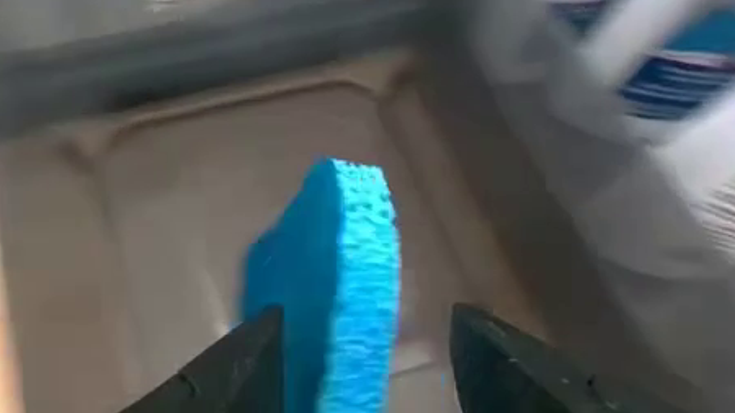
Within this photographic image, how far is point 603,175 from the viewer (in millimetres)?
222

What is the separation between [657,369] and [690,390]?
0.51 inches

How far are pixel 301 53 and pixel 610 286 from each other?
150mm

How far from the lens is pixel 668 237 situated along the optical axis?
18.8cm

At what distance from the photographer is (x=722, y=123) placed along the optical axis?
15.8cm

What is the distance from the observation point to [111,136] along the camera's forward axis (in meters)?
0.191

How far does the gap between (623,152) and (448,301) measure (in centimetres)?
9.7

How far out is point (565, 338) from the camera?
197mm

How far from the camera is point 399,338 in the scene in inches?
7.25

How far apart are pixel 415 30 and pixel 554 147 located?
79 millimetres

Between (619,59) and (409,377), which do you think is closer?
(409,377)

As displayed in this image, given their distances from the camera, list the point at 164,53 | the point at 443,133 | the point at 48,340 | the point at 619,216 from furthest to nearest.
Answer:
1. the point at 443,133
2. the point at 619,216
3. the point at 164,53
4. the point at 48,340

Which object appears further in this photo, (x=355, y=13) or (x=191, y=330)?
(x=355, y=13)

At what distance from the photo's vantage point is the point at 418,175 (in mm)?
215

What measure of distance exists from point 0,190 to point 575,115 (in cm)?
22.8

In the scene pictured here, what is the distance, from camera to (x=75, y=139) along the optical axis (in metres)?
0.183

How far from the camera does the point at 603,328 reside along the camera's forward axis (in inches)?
7.97

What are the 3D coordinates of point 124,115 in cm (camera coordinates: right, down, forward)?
(-9.2, -3.5, 19.4)

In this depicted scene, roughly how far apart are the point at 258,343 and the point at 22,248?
0.131m

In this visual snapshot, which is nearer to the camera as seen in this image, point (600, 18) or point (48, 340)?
point (48, 340)

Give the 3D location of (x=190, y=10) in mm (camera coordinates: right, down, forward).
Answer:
(-58, -64, 169)

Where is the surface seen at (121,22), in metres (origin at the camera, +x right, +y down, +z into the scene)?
(-0.076, -0.057, 0.159)

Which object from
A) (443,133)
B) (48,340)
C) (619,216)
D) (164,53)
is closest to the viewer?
(48,340)
